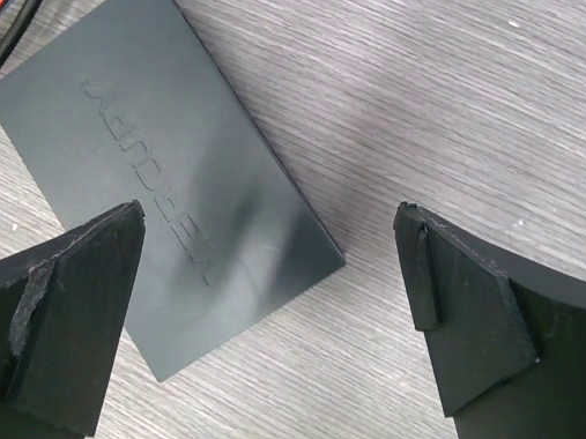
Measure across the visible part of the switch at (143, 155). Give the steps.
True size ≈ 15.7 cm
Endpoints: (62, 34), (255, 323)
Size in the image = sqrt((255 - 62)^2 + (323 - 34)^2) = 348 px
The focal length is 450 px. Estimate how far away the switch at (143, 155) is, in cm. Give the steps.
Distance from the camera = focal length * true size / size in the image = 450 * 15.7 / 348 = 20.3 cm
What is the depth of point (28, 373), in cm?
8.2
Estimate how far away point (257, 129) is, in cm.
19.6
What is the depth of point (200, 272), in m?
0.20
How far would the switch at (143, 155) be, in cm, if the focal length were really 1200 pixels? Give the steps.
Distance from the camera = focal length * true size / size in the image = 1200 * 15.7 / 348 = 54.1 cm
